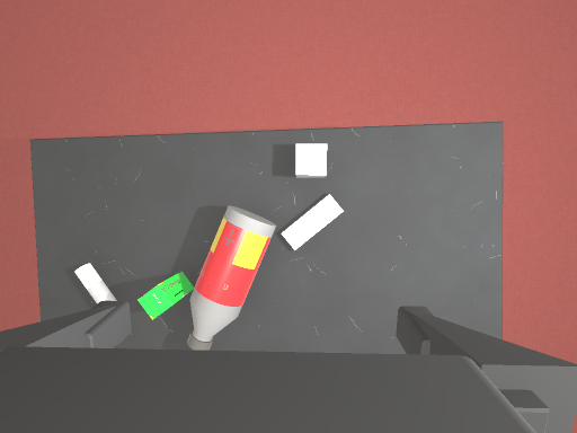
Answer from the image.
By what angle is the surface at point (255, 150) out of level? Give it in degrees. 0
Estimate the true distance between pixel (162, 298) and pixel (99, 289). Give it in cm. 12.4
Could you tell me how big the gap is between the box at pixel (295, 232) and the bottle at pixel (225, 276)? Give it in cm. 1.4
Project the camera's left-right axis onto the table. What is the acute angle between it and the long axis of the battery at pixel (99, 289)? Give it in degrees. 55
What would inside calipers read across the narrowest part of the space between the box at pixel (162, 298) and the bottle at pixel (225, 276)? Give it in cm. 0.7
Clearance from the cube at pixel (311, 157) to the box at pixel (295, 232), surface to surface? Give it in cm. 2.2
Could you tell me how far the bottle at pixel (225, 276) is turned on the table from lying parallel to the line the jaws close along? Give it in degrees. 68
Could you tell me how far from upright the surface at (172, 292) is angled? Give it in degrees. 1
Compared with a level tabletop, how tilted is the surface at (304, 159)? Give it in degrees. 0
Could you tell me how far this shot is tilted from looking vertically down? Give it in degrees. 4
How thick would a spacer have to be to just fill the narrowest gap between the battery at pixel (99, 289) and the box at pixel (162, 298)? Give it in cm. 6.6
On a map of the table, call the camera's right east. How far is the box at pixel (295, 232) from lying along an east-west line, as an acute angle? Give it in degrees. 39
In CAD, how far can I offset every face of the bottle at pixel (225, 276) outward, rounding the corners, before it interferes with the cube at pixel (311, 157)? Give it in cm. 6.7
